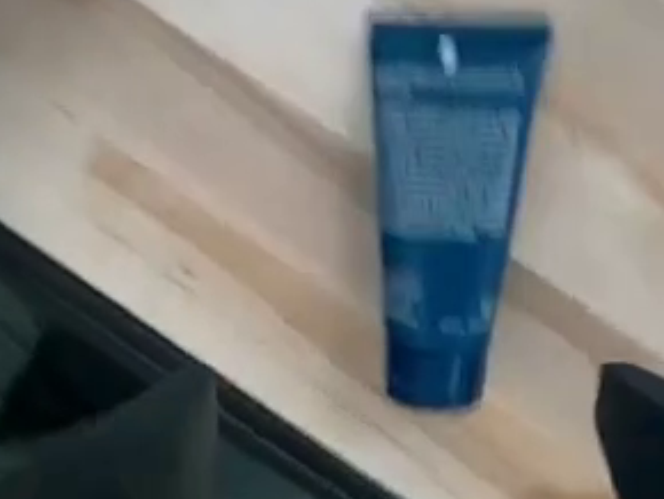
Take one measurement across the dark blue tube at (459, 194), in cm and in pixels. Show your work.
Real size ≈ 10.4 cm
Endpoints: (459, 14), (459, 408)
Apparent size = 408 − 14 = 394 px
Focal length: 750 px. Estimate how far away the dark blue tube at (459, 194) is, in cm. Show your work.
Depth = focal length × real size ÷ apparent size = 750 × 10.4 ÷ 394 = 19.8 cm
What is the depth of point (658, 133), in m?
0.187
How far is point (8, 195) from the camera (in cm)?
24.8
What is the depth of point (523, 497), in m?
0.240
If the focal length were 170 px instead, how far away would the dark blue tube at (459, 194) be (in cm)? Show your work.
Depth = focal length × real size ÷ apparent size = 170 × 10.4 ÷ 394 = 4.5 cm
